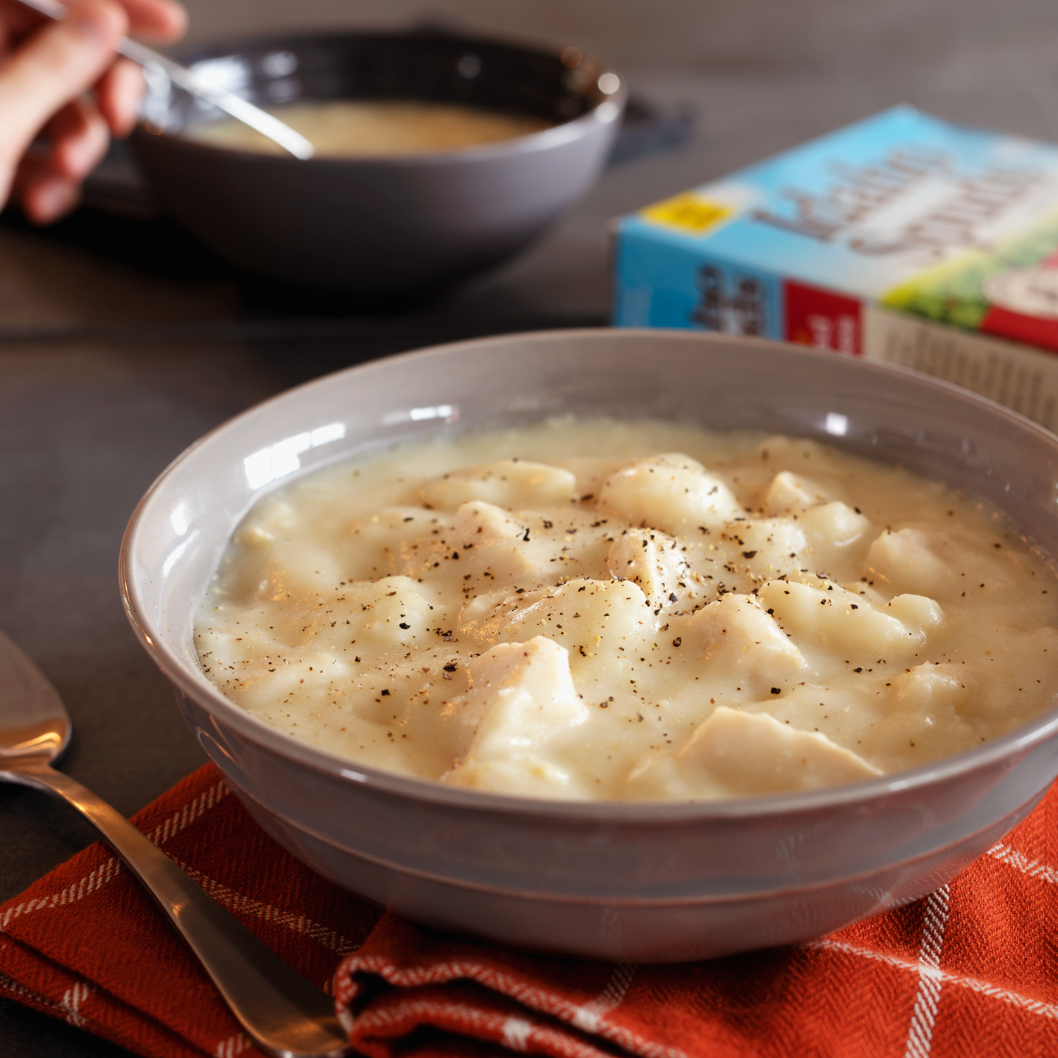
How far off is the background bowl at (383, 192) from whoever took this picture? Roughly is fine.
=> ~59 centimeters
